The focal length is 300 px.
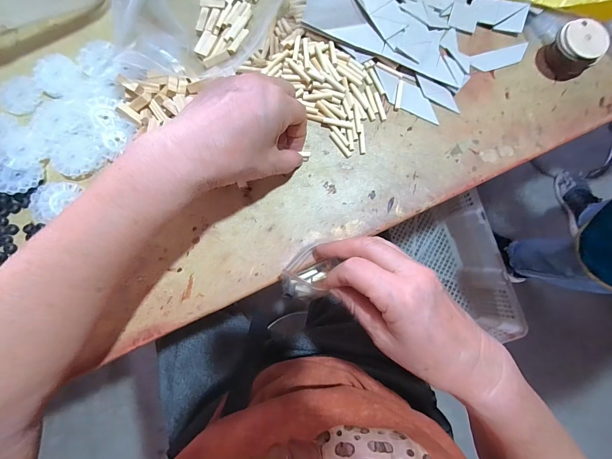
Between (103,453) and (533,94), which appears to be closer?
(533,94)

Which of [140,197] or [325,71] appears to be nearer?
[140,197]

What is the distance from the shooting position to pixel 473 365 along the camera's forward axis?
0.200 m

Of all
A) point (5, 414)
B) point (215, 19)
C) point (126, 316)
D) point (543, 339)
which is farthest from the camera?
point (543, 339)

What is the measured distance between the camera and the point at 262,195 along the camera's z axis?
0.298 m

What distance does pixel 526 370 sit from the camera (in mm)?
1198

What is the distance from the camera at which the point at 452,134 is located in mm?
311

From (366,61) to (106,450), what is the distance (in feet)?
4.083

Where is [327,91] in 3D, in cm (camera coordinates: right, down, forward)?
(2.1, -13.6, 30.1)

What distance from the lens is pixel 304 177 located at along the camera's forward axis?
30.1cm

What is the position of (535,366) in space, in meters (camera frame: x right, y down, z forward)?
(0.889, 0.531, 1.177)

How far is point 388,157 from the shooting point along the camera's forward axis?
0.306m

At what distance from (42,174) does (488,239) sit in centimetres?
91.5

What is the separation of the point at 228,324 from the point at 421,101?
417 mm

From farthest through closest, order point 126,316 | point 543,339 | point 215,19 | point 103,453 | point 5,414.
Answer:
1. point 543,339
2. point 103,453
3. point 215,19
4. point 126,316
5. point 5,414

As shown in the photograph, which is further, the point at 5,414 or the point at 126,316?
the point at 126,316

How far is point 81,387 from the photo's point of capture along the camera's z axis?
95.3 centimetres

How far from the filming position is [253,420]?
293 millimetres

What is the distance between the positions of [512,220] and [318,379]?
102.1 cm

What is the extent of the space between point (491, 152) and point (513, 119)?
45 mm

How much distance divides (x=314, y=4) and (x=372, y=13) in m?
0.059

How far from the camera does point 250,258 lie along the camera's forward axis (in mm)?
285

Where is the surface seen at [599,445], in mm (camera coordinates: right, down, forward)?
(1046, 771, 1086)
